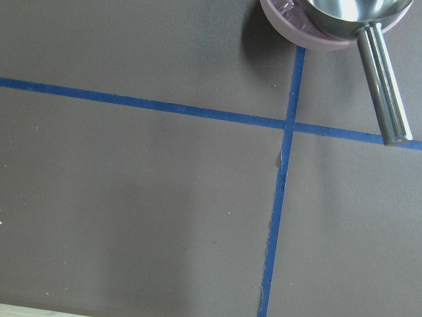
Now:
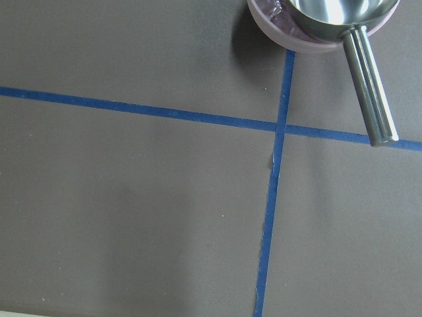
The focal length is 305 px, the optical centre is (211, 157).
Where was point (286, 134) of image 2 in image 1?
[295, 132]
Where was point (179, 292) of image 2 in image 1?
[183, 289]
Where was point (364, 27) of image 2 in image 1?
[379, 24]
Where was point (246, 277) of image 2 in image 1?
[252, 275]
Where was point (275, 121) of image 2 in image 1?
[284, 118]
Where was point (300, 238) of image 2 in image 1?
[306, 237]
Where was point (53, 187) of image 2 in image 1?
[58, 181]
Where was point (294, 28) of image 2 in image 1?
[306, 25]
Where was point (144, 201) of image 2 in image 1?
[150, 197]
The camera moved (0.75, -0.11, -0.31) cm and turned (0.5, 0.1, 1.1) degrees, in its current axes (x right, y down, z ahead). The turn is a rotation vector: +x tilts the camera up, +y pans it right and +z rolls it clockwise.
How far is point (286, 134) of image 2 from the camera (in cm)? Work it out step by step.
Same point in image 1: (295, 132)
Lens distortion: small
With the camera's turn undone = (295, 132) rotated by (-0.5, -0.1, -1.1) degrees = (294, 133)
Shift in x = 294 - 286 = 8 px, too small to triangulate
Depth by eye ≈ 34.0 cm
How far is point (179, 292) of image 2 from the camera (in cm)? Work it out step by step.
Same point in image 1: (183, 289)
Lens distortion: small
With the camera's turn undone = (183, 289) rotated by (-0.5, -0.1, -1.1) degrees = (185, 293)
Shift in x = 185 - 179 = 6 px, too small to triangulate
Depth by eye ≈ 33.2 cm
